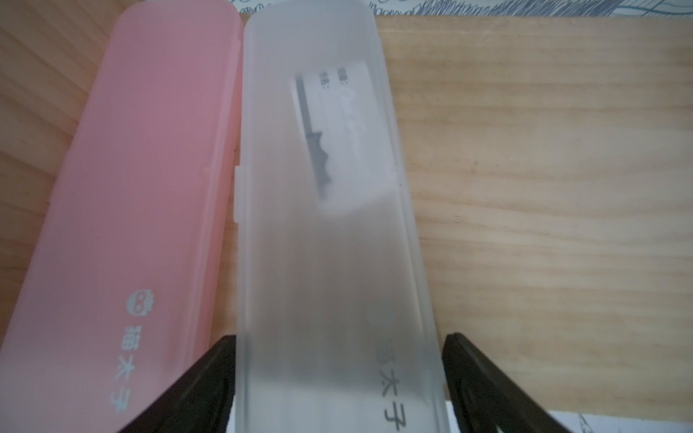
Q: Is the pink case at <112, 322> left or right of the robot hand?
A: Left.
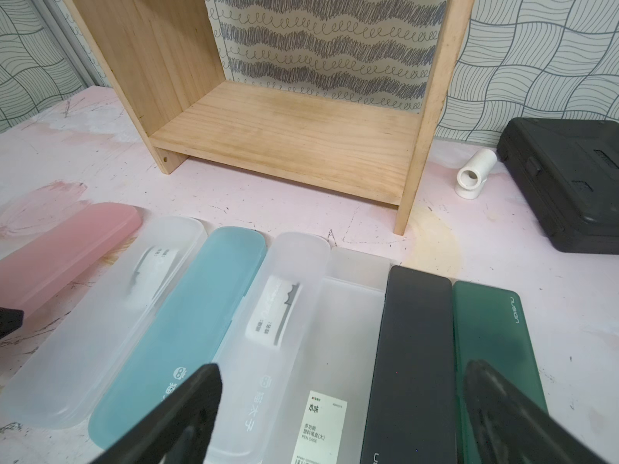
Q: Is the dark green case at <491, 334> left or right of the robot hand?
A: Right.
